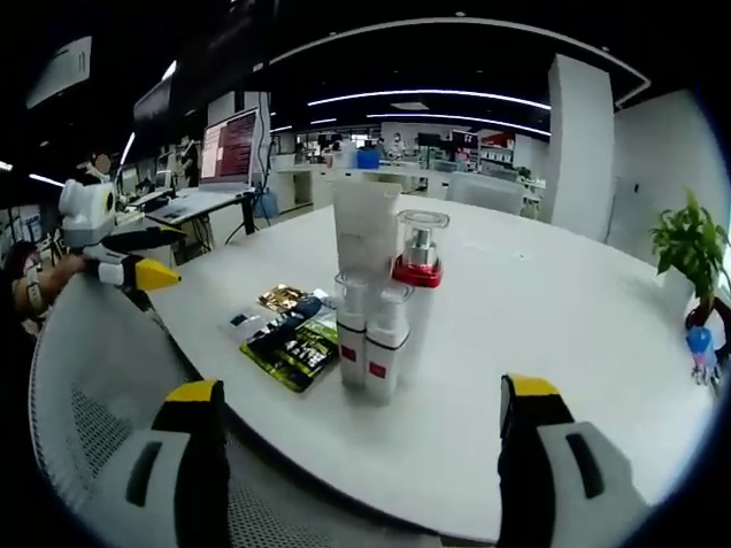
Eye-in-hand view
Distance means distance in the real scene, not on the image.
Tell me how far it is between the point at <256, 376> and the point at <478, 121>. approx 596 cm
Which one is closer up, the point at <478, 121> or the point at <461, 197>? The point at <461, 197>, by the look of it.
Tell me how far it is between the point at <453, 191> and the point at <429, 315>. Around 124 cm, point to point.
What's the as-the-crow-flies distance from the point at <461, 197> to the point at <208, 121>? Close to 475 cm.
Quick one: depth of the point at <453, 191>? Roughly 123 cm.
Give the depth of the point at <429, 315> relative to the camera. Maybe 18 cm.
whether the point at <208, 121> is farther from the viewer than the point at <256, 376> yes
